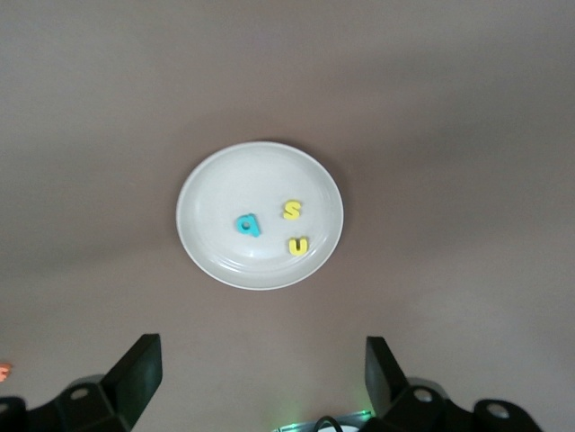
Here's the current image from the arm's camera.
### How much more distant from the viewpoint is point [119, 273] than point [462, 34]?
A) 1.0 inches
B) 3.8 inches
C) 2.0 inches
B) 3.8 inches

### how far apart point [239, 112] and point [539, 185]
A) 9.8 inches
B) 6.2 inches
C) 15.5 inches
D) 24.5 inches
C) 15.5 inches

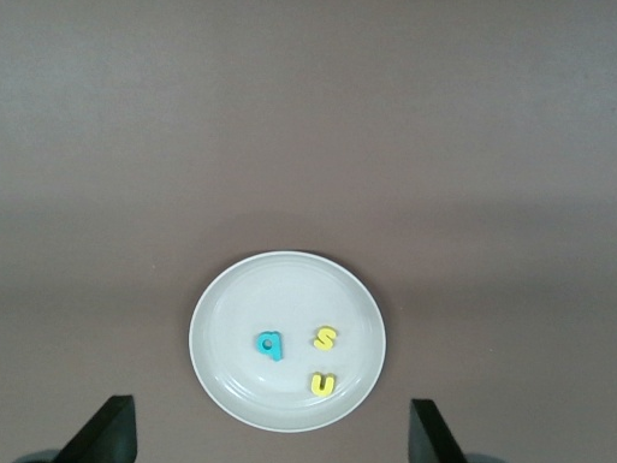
### how far apart point [350, 352] and point [500, 290]
A) 12.8 inches
B) 3.4 inches
C) 6.6 inches
C) 6.6 inches

